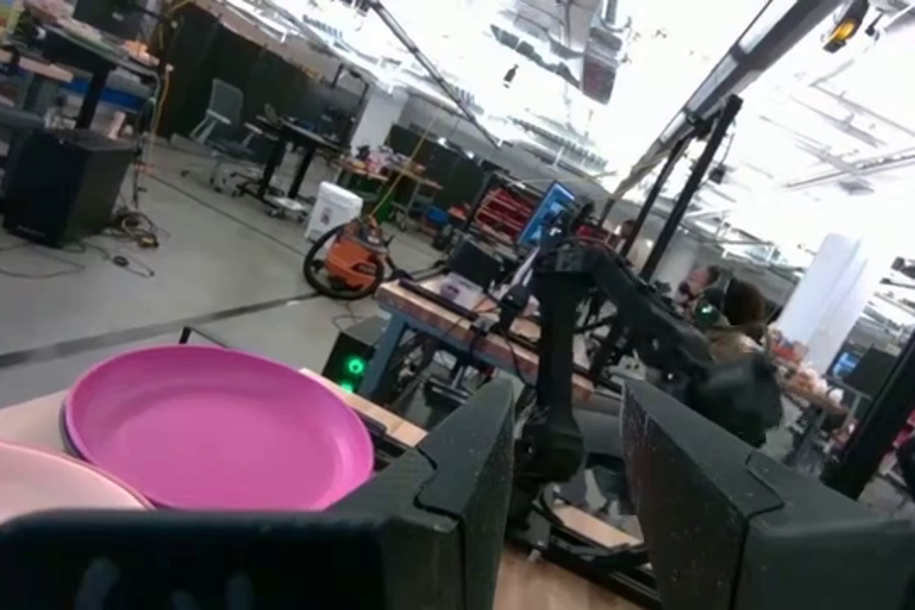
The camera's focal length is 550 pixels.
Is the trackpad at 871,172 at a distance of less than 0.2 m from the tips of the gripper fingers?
Trackpad not visible
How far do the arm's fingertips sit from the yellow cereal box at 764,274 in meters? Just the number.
No yellow cereal box in this image
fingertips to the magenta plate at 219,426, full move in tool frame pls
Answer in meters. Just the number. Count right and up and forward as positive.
(-0.24, -0.16, 0.25)
